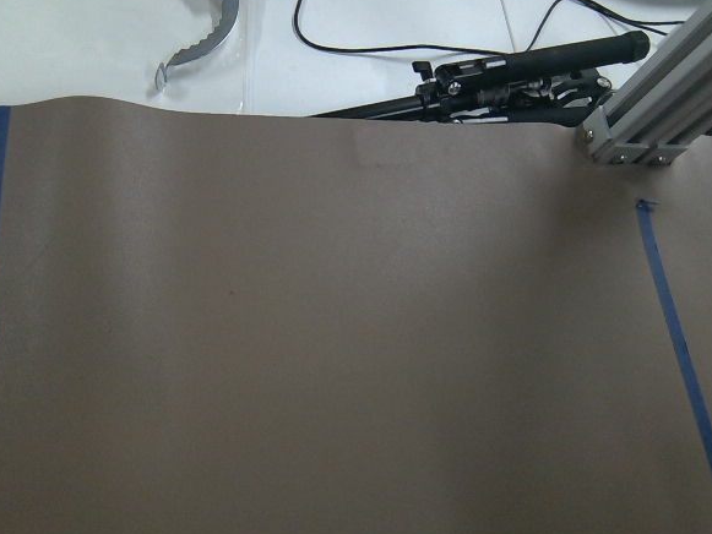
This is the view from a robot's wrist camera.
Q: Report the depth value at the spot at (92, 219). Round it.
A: ~31 cm
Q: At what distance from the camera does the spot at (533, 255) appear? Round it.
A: ~36 cm
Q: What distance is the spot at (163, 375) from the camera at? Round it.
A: ~29 cm
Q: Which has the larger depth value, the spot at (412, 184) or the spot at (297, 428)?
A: the spot at (412, 184)
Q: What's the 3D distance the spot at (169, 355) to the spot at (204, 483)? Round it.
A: ~7 cm
